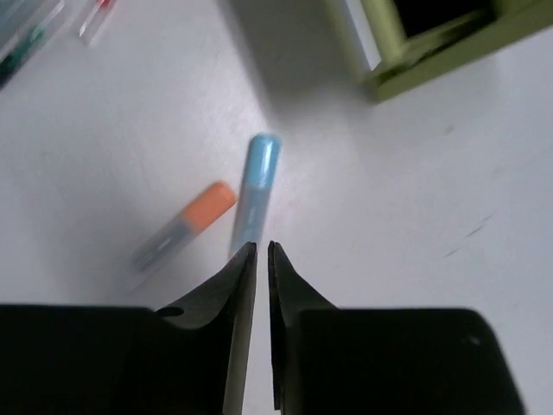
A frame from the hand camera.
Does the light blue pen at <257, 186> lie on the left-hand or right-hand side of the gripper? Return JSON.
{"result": "left"}
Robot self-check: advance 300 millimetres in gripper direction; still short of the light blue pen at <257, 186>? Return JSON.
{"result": false}
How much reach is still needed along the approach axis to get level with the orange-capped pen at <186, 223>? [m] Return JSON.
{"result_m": 0.088}
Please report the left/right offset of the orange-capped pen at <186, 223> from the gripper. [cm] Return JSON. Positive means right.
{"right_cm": -6.9}
